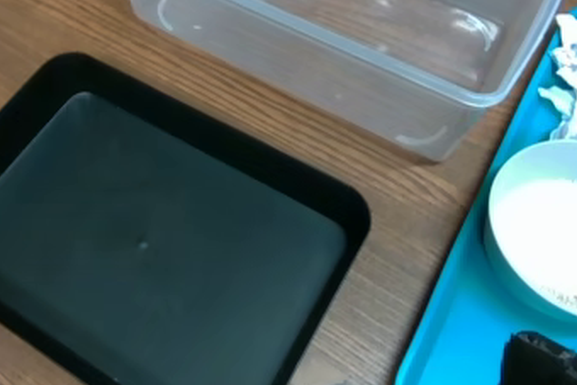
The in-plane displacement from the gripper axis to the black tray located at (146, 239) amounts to 6.7 cm to the left and 15.2 cm down.
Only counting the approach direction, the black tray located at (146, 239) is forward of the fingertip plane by 25.4 cm.
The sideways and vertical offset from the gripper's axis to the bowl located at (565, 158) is 21.8 cm to the right and 9.1 cm down.
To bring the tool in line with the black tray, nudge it left.
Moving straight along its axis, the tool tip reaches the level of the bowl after 26.0 cm.
